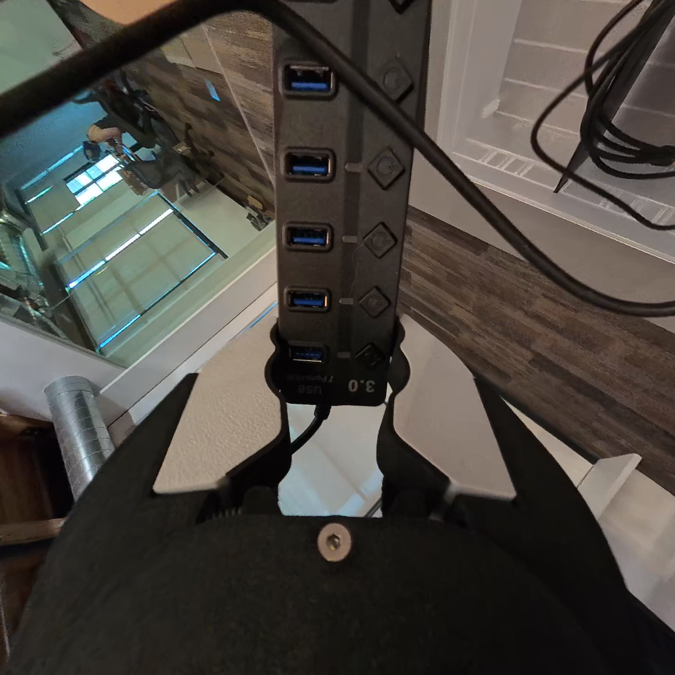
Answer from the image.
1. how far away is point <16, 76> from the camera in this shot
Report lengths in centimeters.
approx. 443.7 cm
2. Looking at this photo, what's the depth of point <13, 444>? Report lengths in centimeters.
approx. 264.9 cm
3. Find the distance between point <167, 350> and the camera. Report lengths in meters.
approx. 3.077 m
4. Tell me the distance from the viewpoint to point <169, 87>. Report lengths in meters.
approx. 3.282 m
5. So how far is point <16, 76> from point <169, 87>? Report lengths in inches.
approx. 134.3 in
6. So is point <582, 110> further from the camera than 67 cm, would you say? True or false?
false
